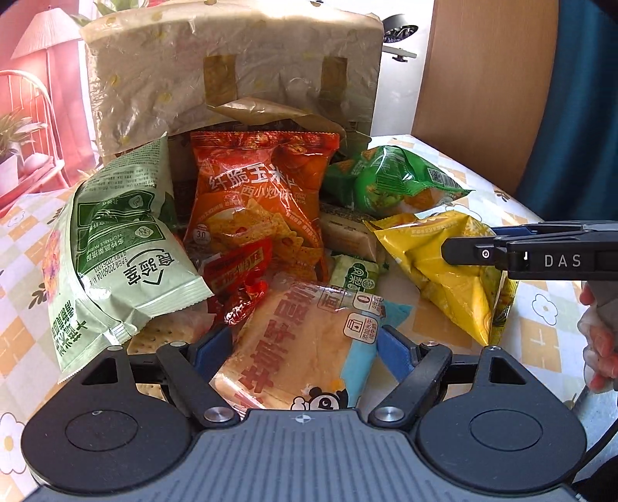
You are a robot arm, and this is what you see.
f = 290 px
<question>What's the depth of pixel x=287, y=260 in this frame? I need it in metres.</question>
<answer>0.234 metres.</answer>
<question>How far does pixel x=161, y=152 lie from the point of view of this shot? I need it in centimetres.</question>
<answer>19.7 centimetres.</answer>
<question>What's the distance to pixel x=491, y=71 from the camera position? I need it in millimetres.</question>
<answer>401 millimetres.</answer>
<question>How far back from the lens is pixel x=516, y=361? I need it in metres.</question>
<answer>0.071 metres.</answer>
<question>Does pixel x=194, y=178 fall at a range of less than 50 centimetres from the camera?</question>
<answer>Yes.</answer>
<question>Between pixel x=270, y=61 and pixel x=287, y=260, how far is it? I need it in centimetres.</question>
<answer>17.3 centimetres.</answer>
